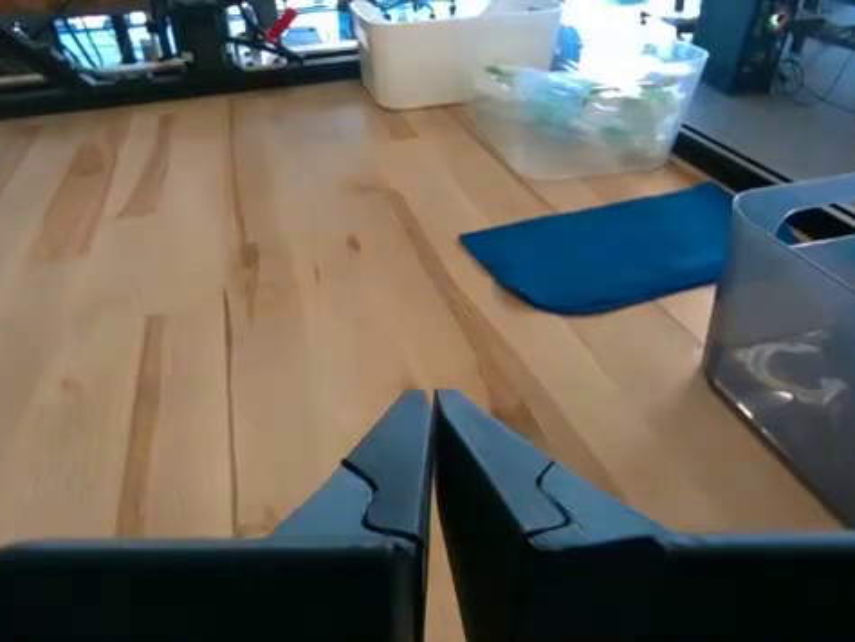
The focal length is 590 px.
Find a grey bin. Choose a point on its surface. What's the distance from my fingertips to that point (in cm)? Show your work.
Where the fingertips would meet: at (443, 419), depth ≈ 10.9 cm
Grey bin: at (841, 381), depth ≈ 20.5 cm
Ahead = object depth − fingertip depth = 20.5 − 10.9 = 9.6 cm
Right of the fingertips ≈ 15.0 cm
Down from the fingertips ≈ 0.3 cm
Total distance = √(ahead² + right² + down²) = √(9.6² + 15.0² + 0.3²) = 17.8 cm
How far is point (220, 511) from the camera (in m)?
0.227
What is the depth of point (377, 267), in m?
0.359
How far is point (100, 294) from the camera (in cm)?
34.8
